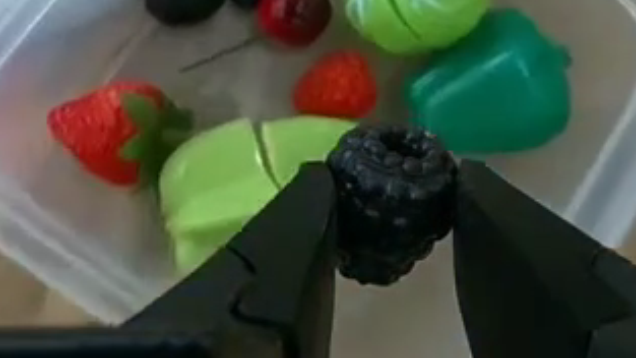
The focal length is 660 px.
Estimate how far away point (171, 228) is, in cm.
18.9
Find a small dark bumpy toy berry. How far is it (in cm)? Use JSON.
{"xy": [391, 165], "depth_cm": 10.0}
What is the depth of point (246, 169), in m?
0.189
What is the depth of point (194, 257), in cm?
18.7
